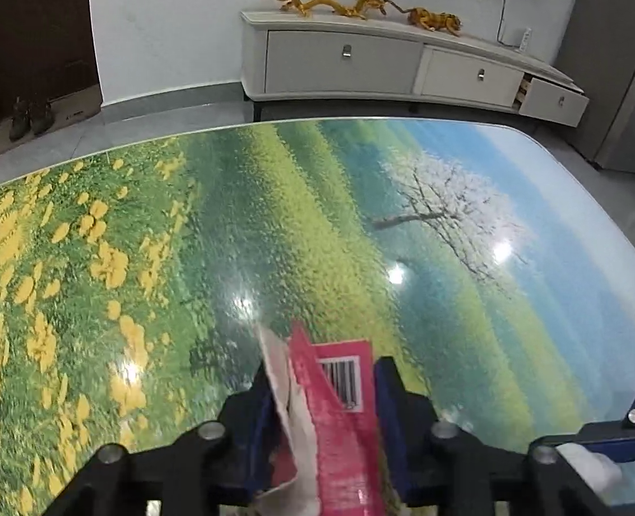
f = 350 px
### Which of the spot at pixel [508, 78] or the spot at pixel [305, 485] is the shorter distance from the camera?
The spot at pixel [305, 485].

### Which of the spot at pixel [220, 347] or the spot at pixel [491, 144] is the shorter distance from the camera?
The spot at pixel [220, 347].

### Which of the spot at pixel [48, 387] or the spot at pixel [508, 283] is the shorter distance from the camera?
The spot at pixel [48, 387].

### is the spot at pixel [450, 112] further away than 3000 mm from cam
Answer yes or no.
No.

